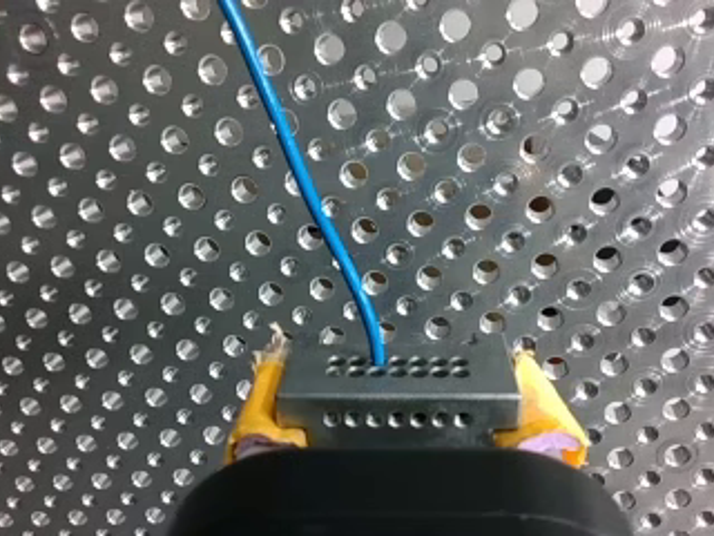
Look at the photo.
Next: the spot at pixel column 451, row 501 or the spot at pixel column 683, row 117, which is closer to the camera? Answer in a sentence.
=> The closer one is the spot at pixel column 451, row 501.
Estimate the distance between the camera and the spot at pixel column 333, row 510. Give it in metres. Tell me briefly.
=> The depth is 0.075 meters.
camera to the spot at pixel column 150, row 159 distance pls
Give it in metres. Tell me briefly.
=> Its depth is about 0.241 meters.
If I'm looking through this camera, how far away is the spot at pixel column 536, row 441 in metres? Tell me briefly.
=> I'd say 0.112 meters.
